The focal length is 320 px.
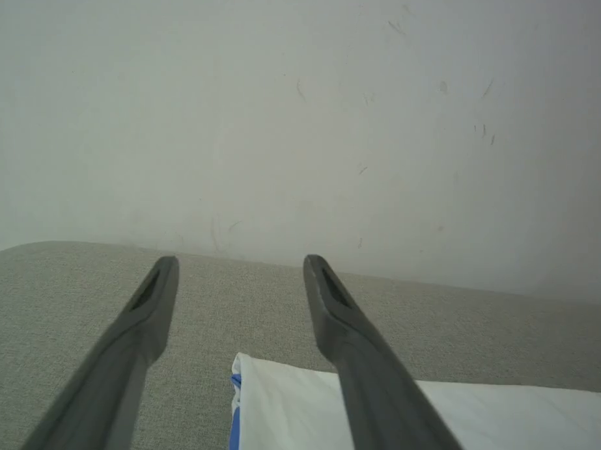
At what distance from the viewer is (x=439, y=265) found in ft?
1.975

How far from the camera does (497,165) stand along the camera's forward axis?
0.526 metres

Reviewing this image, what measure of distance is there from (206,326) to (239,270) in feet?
0.335

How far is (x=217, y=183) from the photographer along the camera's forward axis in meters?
0.510

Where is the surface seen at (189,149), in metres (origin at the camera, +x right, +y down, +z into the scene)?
(-0.174, -0.118, 0.482)

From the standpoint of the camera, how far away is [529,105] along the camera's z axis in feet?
1.602

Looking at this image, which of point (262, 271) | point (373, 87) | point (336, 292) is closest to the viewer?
point (336, 292)

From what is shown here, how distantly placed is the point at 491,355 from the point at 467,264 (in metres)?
0.331

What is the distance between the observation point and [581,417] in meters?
0.250

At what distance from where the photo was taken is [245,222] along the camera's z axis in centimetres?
54.5

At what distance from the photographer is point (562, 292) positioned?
2.107 ft

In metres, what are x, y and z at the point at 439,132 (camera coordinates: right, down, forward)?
(0.200, -0.135, 0.497)

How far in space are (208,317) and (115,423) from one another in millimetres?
257

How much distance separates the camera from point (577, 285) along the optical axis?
2.095ft

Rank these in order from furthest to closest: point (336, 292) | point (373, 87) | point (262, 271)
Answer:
1. point (373, 87)
2. point (262, 271)
3. point (336, 292)

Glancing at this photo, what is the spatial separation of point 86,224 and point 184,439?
47.5 centimetres

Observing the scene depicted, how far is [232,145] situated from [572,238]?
58.7cm

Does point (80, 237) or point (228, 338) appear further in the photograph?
point (80, 237)

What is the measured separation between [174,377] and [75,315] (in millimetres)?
131

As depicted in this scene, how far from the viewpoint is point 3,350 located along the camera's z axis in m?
0.230

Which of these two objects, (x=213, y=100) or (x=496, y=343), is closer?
(x=496, y=343)

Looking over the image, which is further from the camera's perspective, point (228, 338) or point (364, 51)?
point (364, 51)

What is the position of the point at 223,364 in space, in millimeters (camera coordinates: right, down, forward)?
(-63, 112, 253)
